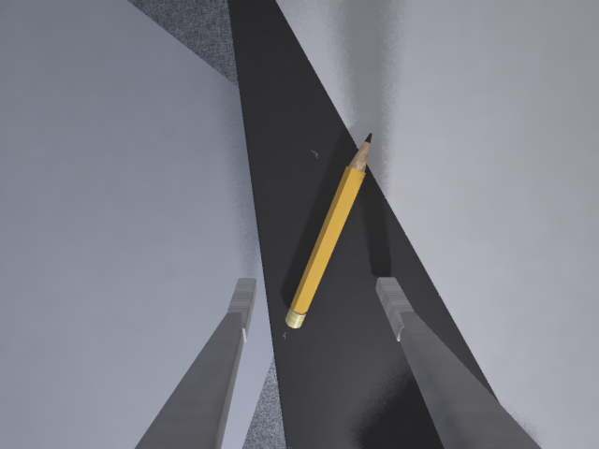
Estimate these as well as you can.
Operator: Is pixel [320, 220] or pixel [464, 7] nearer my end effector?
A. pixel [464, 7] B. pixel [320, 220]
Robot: B
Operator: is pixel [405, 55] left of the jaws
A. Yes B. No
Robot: B
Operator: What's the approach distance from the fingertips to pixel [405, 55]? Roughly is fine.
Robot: 3 cm
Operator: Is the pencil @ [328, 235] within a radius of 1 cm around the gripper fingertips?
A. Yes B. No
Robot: B
